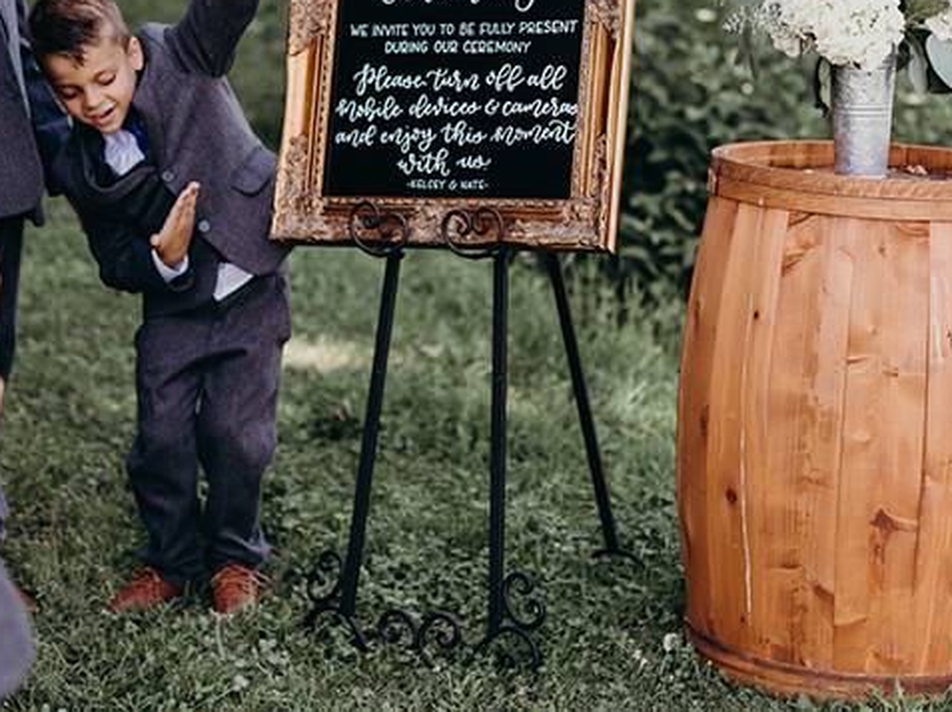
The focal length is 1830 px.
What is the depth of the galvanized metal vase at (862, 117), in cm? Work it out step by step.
Edges: (863, 69), (859, 177)
Physical span ≈ 22.2 cm
Span in pixels = √((863 - 859)² + (177 - 69)²) = 108 px
Distance = focal length × physical span / span in pixels = 1830 × 22.2 / 108 = 376.2 cm
